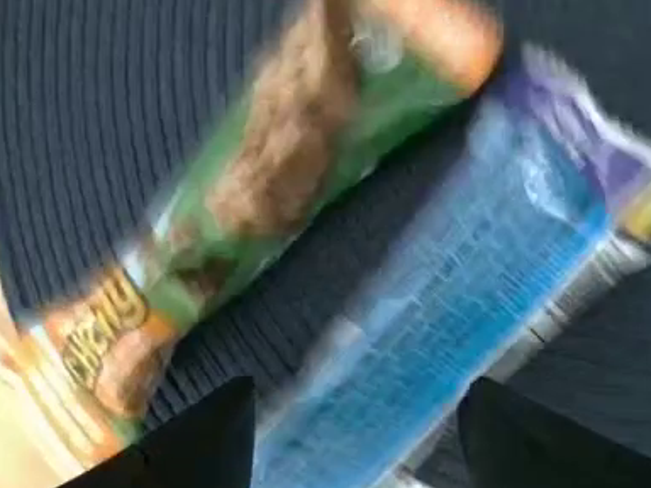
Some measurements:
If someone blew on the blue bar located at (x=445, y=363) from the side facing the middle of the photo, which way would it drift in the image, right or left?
Right
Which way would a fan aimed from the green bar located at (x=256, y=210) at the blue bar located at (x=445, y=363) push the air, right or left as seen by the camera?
Right
